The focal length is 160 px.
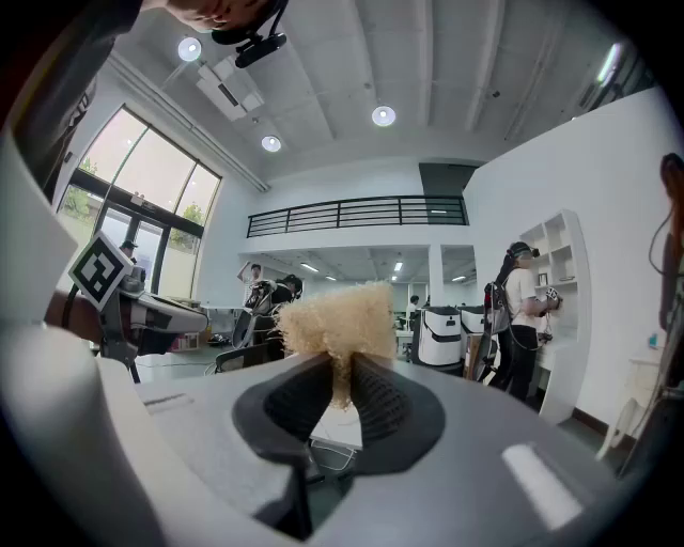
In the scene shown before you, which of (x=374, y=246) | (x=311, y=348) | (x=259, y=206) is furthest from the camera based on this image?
(x=259, y=206)

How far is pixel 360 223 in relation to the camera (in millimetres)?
3834

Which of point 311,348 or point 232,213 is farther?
point 232,213

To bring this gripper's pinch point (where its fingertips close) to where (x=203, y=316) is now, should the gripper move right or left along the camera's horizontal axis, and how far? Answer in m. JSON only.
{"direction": "left", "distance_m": 0.195}

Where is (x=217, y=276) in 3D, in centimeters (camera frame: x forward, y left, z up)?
(359.0, 329.1, -12.1)

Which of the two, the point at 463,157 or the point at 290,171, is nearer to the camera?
the point at 463,157

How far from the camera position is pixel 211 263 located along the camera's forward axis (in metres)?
3.43

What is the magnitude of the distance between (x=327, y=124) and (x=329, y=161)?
1.07 metres

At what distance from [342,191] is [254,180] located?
3.01 meters

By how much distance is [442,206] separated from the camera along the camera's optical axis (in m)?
3.44

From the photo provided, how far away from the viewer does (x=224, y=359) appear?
1.10m

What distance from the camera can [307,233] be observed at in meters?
4.03

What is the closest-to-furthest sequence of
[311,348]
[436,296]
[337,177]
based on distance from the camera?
[311,348] → [436,296] → [337,177]

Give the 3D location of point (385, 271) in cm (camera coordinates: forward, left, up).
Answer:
(579.2, -154.3, -1.2)

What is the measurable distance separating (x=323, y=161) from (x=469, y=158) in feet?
13.71

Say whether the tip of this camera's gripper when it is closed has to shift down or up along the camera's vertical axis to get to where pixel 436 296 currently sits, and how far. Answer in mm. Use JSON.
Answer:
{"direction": "down", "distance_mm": 460}

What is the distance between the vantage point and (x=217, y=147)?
3.06 meters

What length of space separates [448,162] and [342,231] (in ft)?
11.83

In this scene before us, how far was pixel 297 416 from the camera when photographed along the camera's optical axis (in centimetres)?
6.5

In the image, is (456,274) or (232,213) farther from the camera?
(456,274)

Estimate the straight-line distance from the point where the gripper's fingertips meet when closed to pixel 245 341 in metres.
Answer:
1.92

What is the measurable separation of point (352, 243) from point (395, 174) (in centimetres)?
228.7

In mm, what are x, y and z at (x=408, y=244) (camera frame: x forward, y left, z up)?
(3390, -1451, 609)

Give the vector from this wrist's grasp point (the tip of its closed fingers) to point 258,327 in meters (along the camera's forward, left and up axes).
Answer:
(1.506, 0.937, -0.568)

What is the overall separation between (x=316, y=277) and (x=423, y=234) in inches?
187.21

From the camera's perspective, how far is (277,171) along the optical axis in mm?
4755

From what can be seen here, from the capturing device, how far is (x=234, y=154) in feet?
11.87
